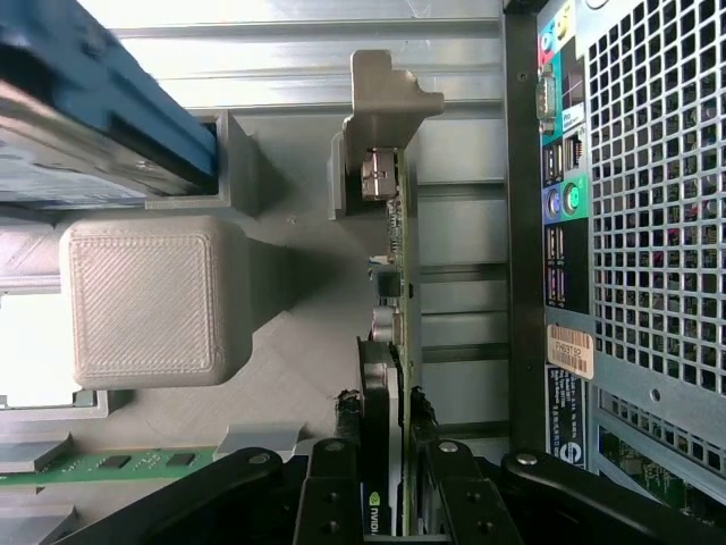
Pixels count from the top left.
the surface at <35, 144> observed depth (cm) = 10
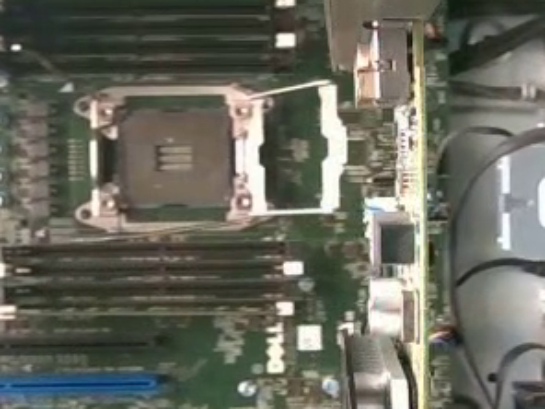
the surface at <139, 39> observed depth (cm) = 39
